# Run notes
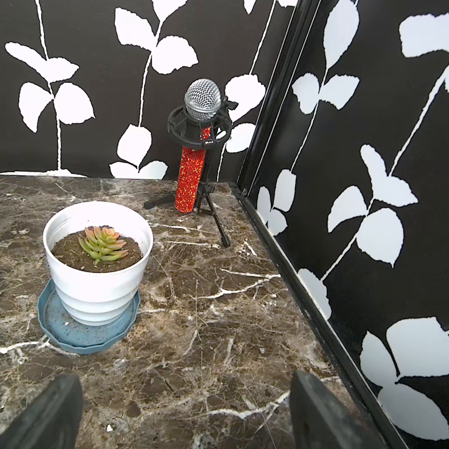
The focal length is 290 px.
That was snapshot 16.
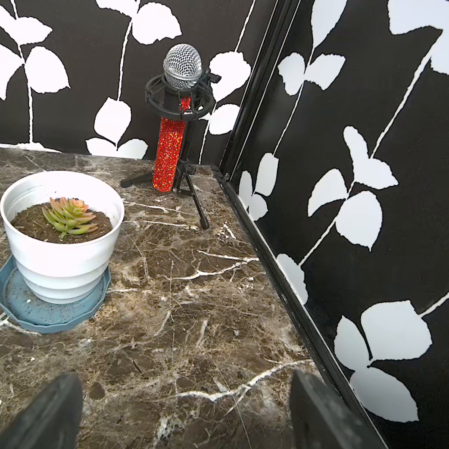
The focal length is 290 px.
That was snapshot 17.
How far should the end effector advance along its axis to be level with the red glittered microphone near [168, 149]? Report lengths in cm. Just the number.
40.8
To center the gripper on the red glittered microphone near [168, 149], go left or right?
left
